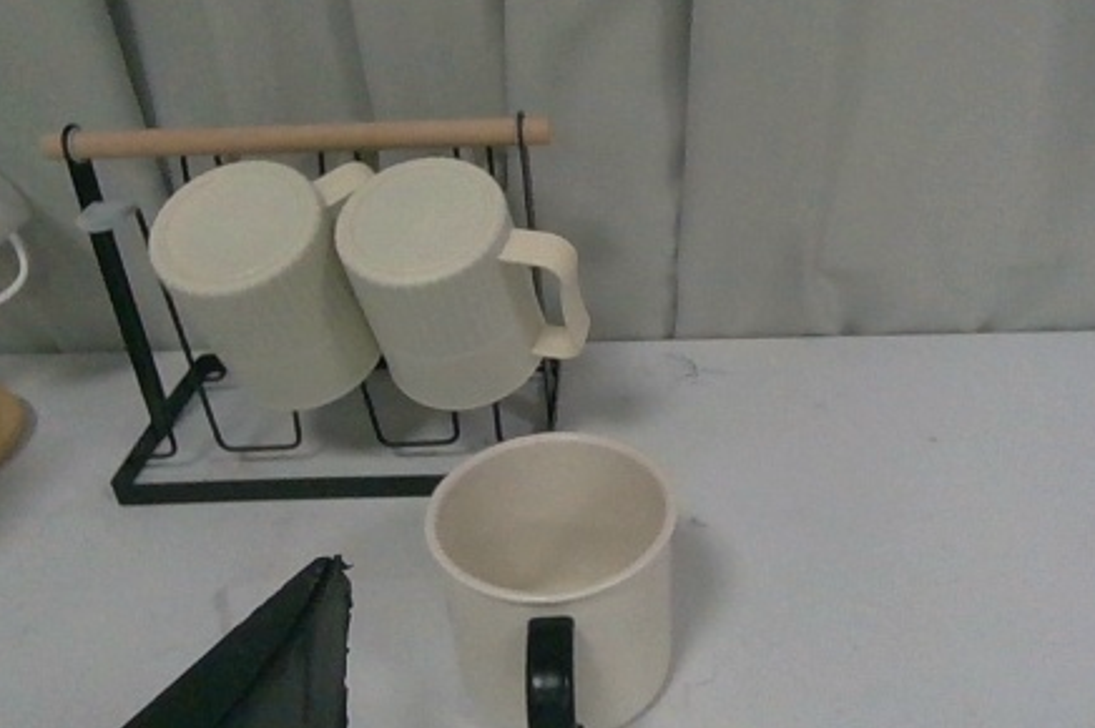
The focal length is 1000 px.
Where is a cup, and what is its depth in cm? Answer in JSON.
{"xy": [438, 262], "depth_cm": 41.1}
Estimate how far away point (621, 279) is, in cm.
59.9
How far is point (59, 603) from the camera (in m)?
0.452
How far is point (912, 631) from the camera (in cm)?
42.5
